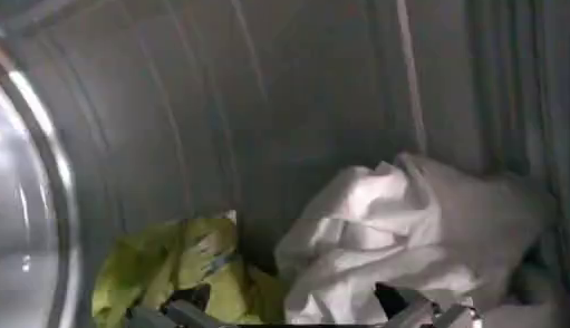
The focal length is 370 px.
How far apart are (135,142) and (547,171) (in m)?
0.402

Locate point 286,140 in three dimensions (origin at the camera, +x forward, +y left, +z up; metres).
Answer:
(0.352, -0.001, 0.022)

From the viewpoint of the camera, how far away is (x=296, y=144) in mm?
349

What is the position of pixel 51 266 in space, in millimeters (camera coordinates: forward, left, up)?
(478, 314, -138)

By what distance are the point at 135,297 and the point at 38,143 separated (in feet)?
0.810

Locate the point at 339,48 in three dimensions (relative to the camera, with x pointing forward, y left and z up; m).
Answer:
(0.311, -0.045, 0.095)

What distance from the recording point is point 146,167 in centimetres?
44.0

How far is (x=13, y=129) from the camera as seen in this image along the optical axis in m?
0.454

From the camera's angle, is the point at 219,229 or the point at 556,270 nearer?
the point at 556,270

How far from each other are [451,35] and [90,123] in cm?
40.5

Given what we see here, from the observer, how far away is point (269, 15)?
1.075 ft

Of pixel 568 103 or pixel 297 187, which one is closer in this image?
pixel 568 103

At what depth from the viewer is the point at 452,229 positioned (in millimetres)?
265

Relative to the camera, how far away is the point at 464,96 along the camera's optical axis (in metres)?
0.278

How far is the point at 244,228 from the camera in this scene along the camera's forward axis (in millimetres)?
389

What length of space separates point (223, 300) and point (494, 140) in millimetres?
253

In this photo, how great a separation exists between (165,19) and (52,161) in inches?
10.31

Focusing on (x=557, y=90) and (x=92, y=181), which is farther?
(x=92, y=181)

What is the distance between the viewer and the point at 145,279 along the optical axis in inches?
15.80

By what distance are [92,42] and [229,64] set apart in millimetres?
169

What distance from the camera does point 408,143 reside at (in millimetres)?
304
